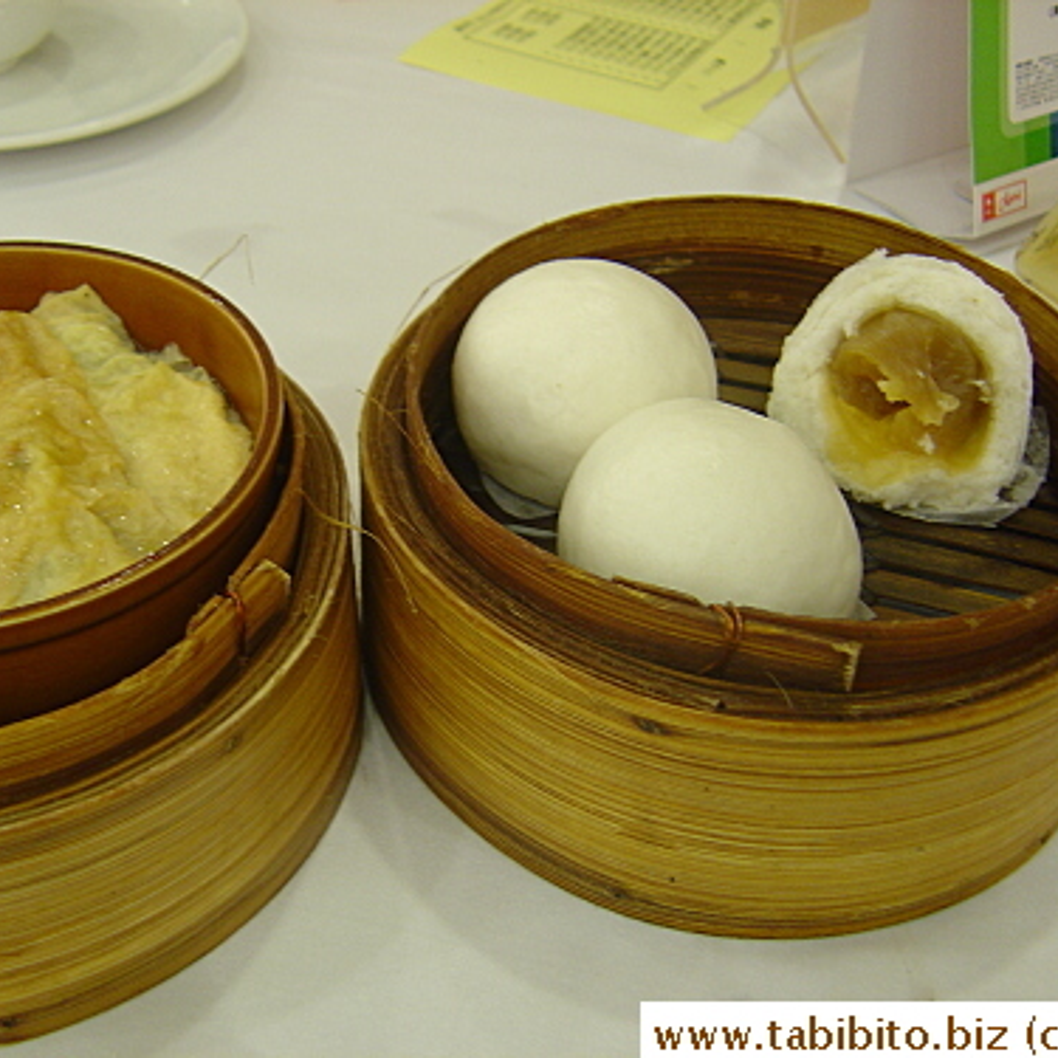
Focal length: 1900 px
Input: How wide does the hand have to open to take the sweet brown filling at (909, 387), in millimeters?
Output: about 38 mm
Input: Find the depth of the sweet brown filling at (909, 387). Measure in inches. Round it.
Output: about 17 in
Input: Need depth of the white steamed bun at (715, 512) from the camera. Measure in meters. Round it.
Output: about 0.39 m
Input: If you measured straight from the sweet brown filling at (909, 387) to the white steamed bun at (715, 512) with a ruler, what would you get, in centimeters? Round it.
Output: about 7 cm
